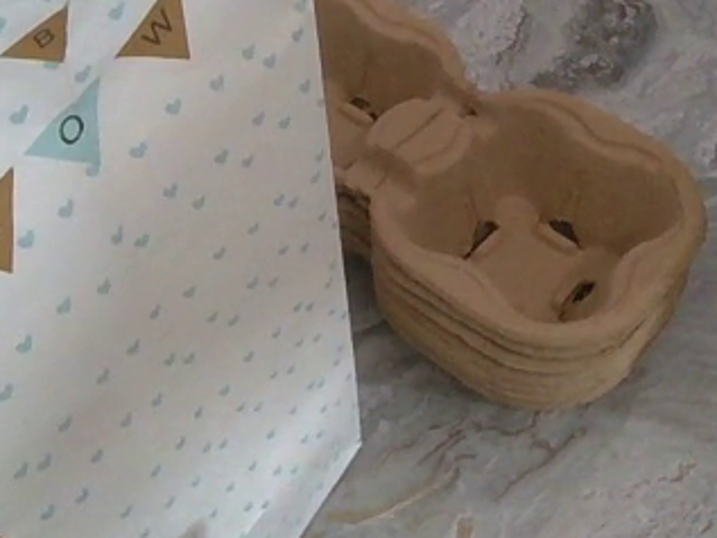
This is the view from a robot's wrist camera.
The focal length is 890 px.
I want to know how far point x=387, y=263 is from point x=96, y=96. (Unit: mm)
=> 168 millimetres
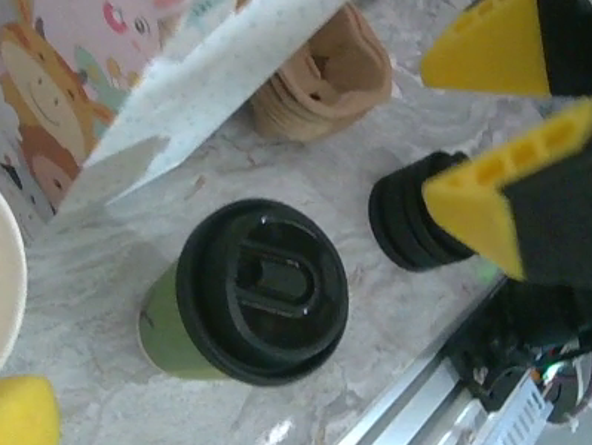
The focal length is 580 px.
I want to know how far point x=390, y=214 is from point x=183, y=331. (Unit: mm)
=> 235 millimetres
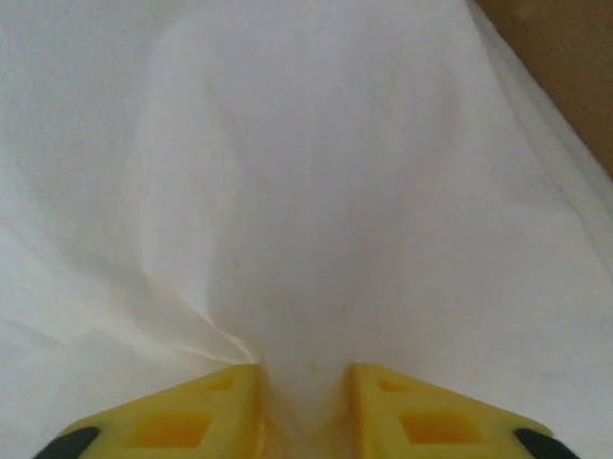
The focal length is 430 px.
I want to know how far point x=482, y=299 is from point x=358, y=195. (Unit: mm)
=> 39 millimetres
